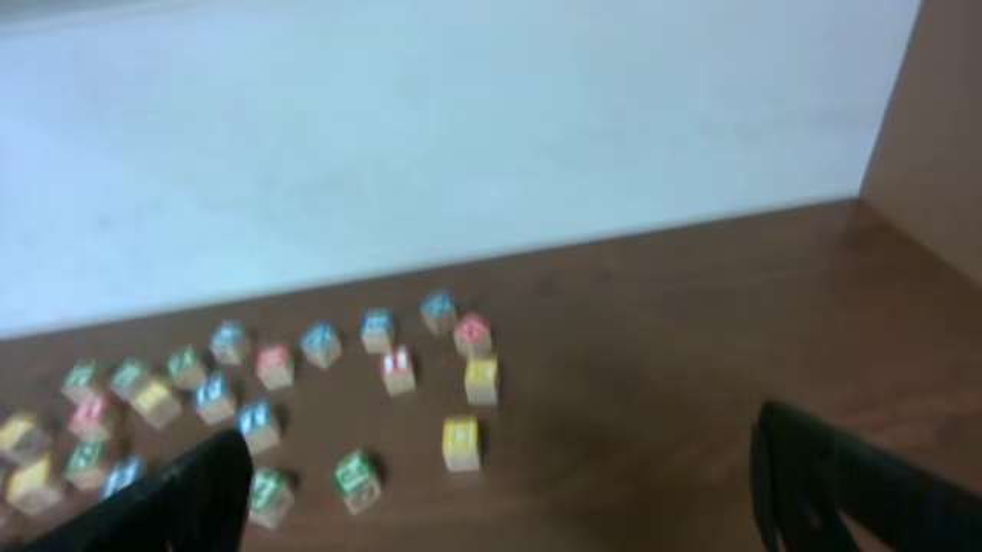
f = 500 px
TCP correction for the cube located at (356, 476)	left: 11.2 cm / down: 26.1 cm
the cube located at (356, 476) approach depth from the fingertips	24.0 cm
